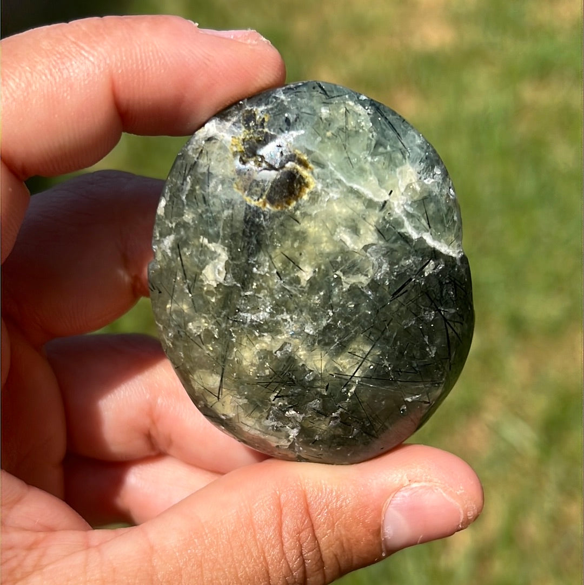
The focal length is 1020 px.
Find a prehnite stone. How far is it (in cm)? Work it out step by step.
Pixel: (313, 274)
Edge pixels: (284, 87), (339, 461)
Span in the image = √((339 - 284)² + (461 - 87)²) = 378 px
Actual span ≈ 5.9 cm
Depth = focal length × actual span / span in the image = 1020 × 5.9 / 378 = 15.9 cm
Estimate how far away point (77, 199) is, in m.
0.210
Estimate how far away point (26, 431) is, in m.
0.193
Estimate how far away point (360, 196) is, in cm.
15.5
